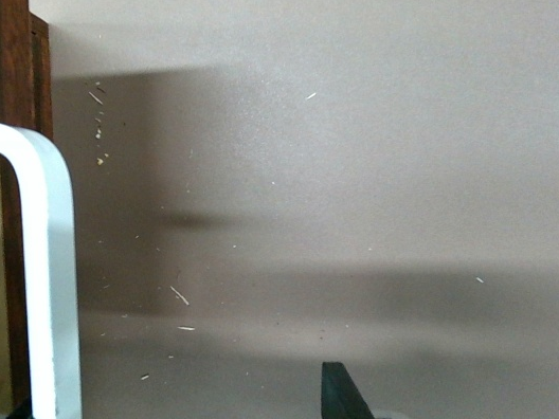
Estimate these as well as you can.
Question: Could you estimate how far the handle @ x=52, y=280 is from the fingertips of the gripper? Answer in millimetres.
Answer: 81

